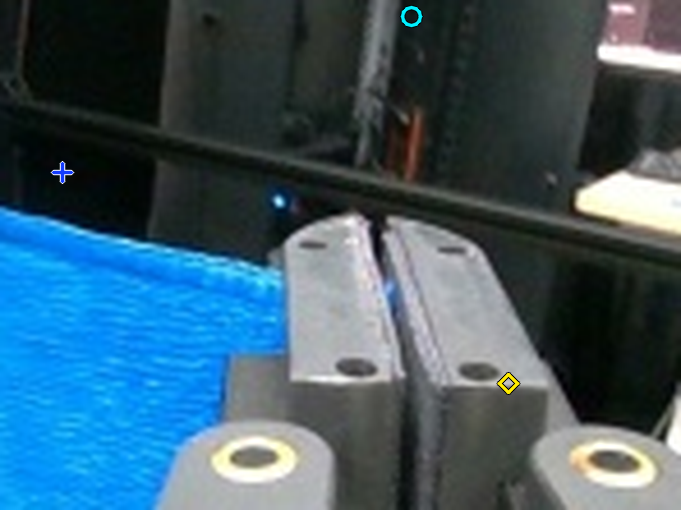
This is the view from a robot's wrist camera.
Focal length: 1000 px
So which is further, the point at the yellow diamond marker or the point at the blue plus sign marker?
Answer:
point at the blue plus sign marker
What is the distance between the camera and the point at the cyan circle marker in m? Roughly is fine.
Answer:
2.0
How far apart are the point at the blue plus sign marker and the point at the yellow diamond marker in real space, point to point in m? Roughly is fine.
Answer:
1.6
